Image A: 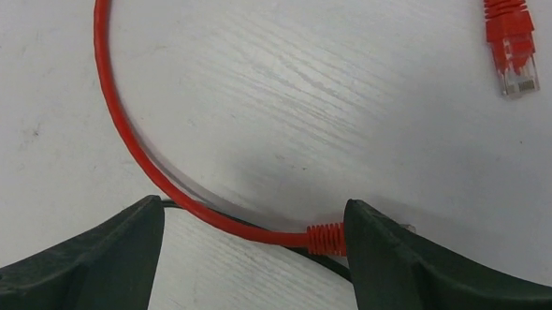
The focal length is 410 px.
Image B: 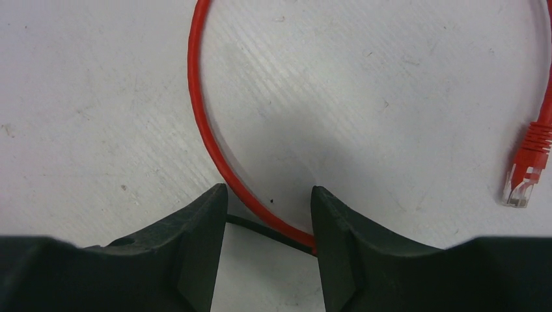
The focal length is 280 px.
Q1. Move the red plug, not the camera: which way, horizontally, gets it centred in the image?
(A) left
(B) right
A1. (A) left

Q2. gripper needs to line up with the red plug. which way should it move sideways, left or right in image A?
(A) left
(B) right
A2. (B) right

